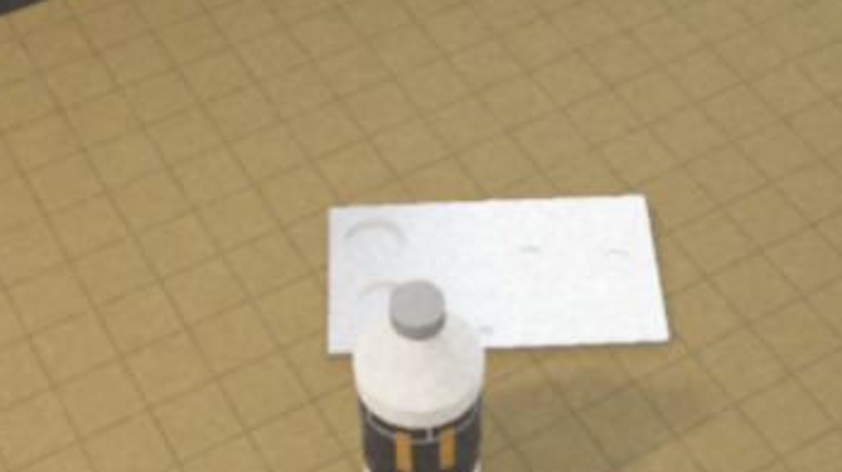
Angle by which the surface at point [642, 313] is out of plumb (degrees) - 90°
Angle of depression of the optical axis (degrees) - 50°
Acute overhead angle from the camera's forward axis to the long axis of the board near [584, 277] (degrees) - 89°
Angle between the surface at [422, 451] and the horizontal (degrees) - 90°
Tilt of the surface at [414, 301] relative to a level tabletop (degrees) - 0°
